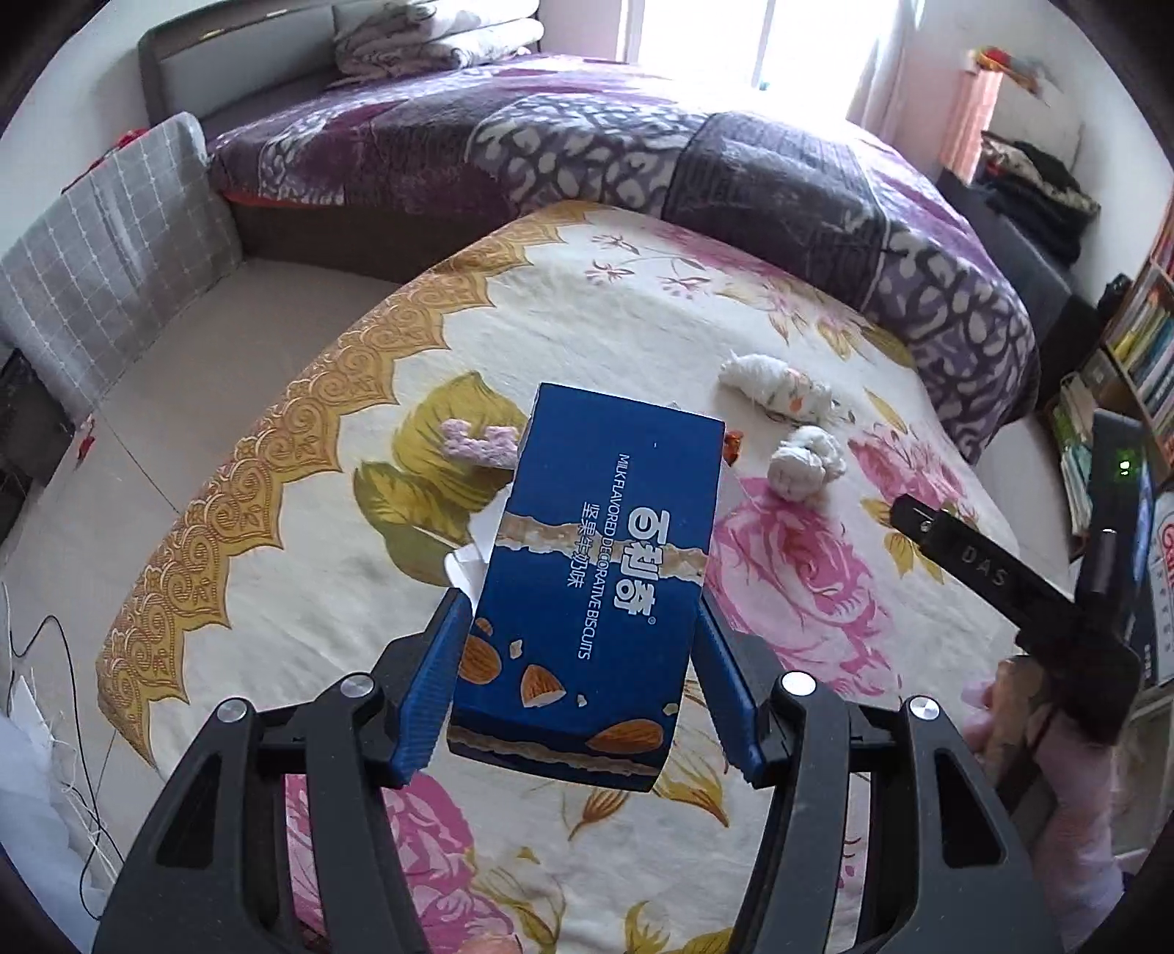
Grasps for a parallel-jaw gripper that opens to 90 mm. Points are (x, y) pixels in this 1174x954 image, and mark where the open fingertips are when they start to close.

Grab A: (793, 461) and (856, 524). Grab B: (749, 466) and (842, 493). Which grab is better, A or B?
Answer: B

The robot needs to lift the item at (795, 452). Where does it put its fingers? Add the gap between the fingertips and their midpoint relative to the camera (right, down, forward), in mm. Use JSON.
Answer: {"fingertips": [[762, 443], [834, 507]], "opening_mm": 64, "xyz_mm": [143, -8, 270]}

